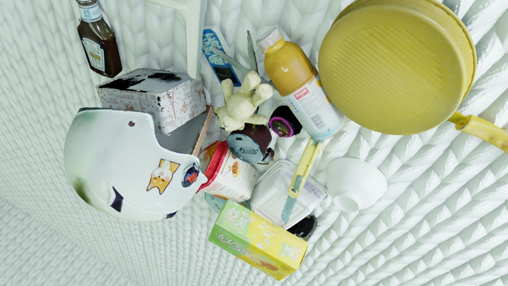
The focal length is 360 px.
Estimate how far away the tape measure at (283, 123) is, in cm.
66.1
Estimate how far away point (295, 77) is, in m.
0.531
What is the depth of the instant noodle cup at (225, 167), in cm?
83.1
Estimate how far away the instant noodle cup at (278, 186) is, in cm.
80.8
